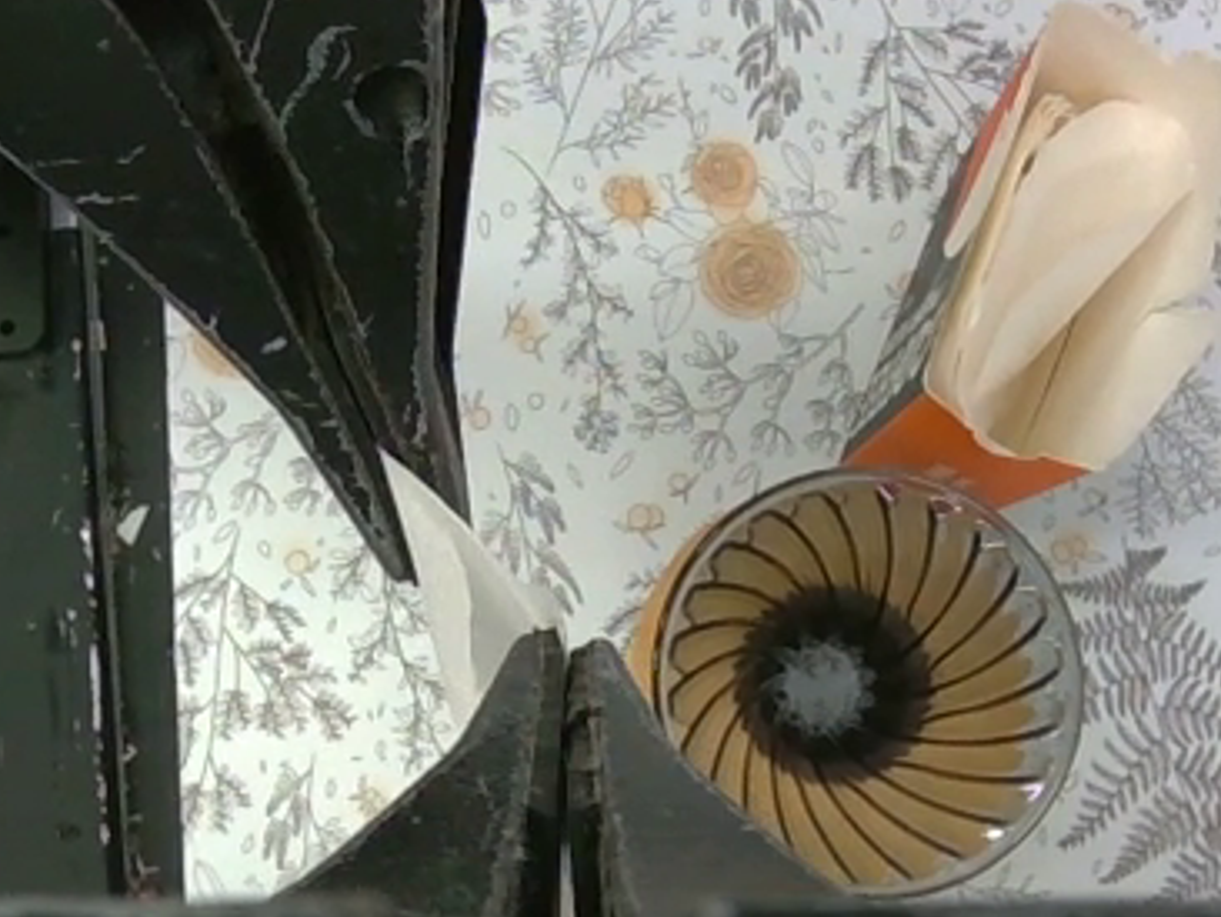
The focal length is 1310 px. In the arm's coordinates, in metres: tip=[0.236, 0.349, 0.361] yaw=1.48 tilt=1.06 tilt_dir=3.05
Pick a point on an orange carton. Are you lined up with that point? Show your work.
Orange carton: at (1049, 325)
Spot straight below the gripper: (568, 726)
Error right in the image ≈ 0.147 m
Error up in the image ≈ 0.115 m
Image right, in the arm's axes = (cos(yaw), sin(yaw)) = (cos(1.48), sin(1.48)) = (0.091, 0.996)
Image up, in the arm's axes = (-sin(yaw), cos(yaw)) = (-0.996, 0.091)
Move = error right × image right + error up × image up = 0.147 × (0.091, 0.996) + 0.115 × (-0.996, 0.091) = (-0.101, 0.157) m
Target = tip + move = (0.236, 0.349) + (-0.101, 0.157) = (0.135, 0.506) m
Distance to move = √((-0.101)² + 0.157²) = 0.187 m
Lined up (within 0.02 m)? 0.187 ≥ 0.02, so no
